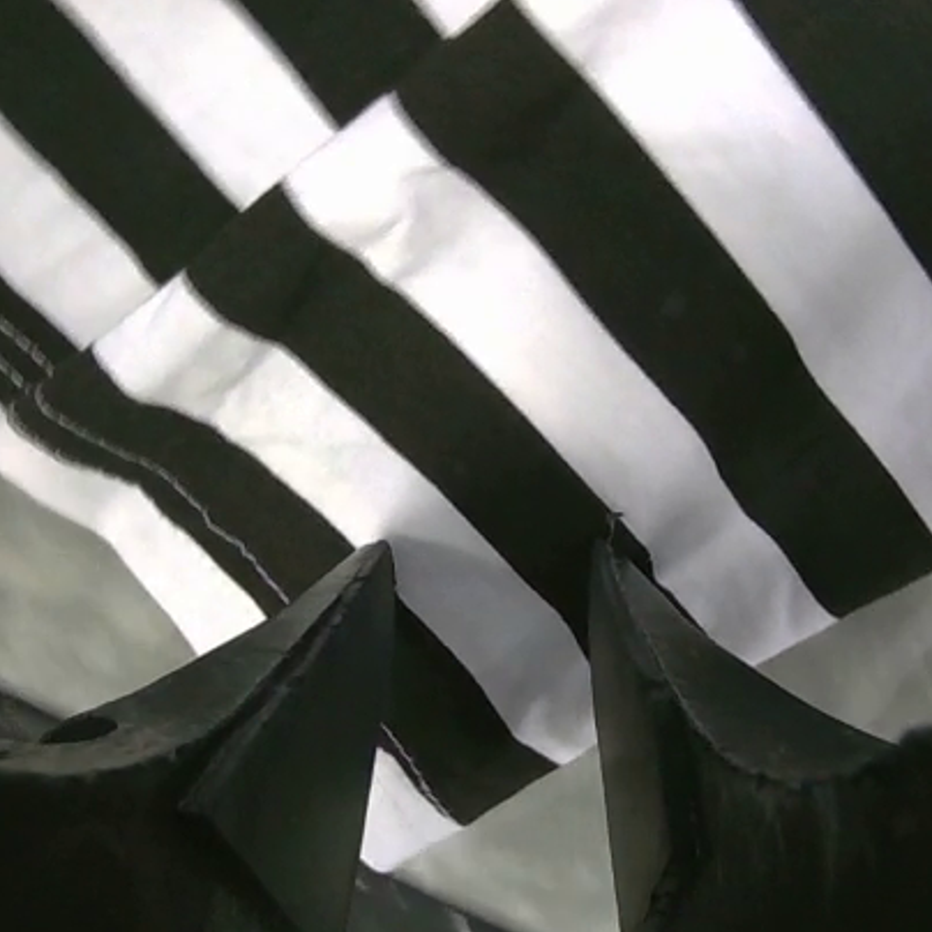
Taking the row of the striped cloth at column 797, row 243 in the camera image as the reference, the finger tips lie below it.
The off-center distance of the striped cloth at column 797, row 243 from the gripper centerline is 4.3 cm right.
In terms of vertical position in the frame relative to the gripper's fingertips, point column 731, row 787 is further down.
